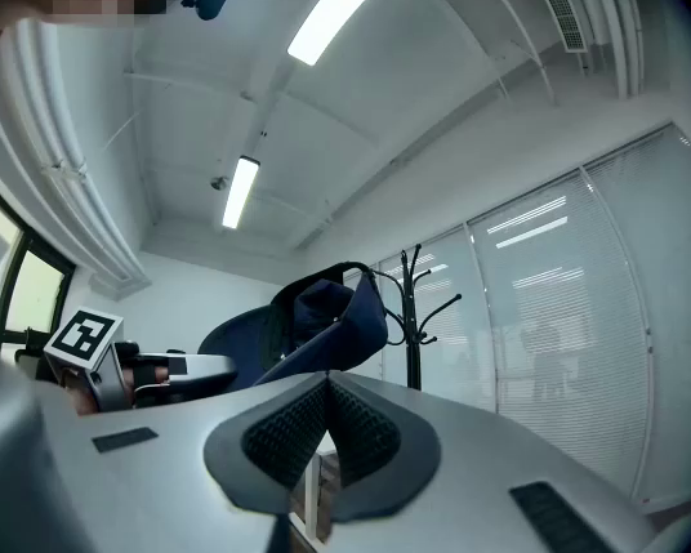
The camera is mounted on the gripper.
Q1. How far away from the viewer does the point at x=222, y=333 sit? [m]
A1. 0.18 m

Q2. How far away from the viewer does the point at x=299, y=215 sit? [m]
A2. 2.83 m

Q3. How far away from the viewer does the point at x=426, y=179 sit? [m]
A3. 1.75 m

